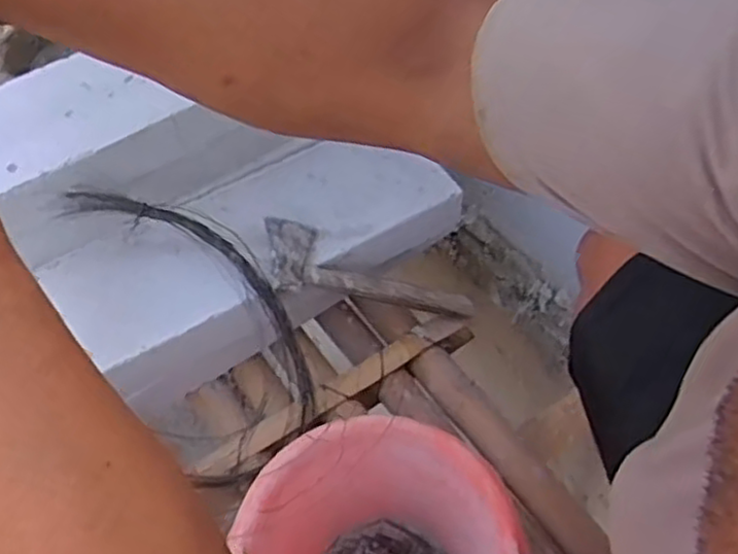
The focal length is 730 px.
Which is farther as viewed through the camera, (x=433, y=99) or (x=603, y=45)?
(x=433, y=99)

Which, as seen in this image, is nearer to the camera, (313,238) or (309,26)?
(309,26)

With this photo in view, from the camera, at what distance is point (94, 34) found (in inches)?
14.52

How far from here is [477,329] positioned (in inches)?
55.18

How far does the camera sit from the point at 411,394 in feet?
3.473

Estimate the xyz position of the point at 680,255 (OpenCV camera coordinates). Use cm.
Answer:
(13.3, -0.9, 31.6)

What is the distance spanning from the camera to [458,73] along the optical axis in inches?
13.96

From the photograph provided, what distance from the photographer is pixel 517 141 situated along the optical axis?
1.051 feet

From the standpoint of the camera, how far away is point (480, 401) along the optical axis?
1.047 metres

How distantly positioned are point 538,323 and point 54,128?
0.822 m

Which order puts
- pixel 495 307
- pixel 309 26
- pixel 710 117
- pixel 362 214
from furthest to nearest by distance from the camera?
pixel 495 307 → pixel 362 214 → pixel 309 26 → pixel 710 117

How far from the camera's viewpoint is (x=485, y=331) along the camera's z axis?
1383 millimetres

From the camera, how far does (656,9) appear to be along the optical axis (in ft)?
0.907

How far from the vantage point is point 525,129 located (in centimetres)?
31.4

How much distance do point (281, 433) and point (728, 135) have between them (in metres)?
0.825

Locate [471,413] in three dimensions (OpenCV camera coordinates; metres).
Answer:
(0.145, 0.193, 1.042)

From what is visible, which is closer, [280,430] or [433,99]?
[433,99]

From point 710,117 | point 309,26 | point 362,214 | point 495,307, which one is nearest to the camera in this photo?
point 710,117

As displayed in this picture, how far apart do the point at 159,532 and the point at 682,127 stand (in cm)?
22.9

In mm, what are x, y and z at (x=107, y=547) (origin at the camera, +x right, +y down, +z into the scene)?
(-80, 83, 224)

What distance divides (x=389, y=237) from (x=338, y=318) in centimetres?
17.7

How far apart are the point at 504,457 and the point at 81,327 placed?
23.19 inches

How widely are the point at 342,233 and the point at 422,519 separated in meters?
0.392
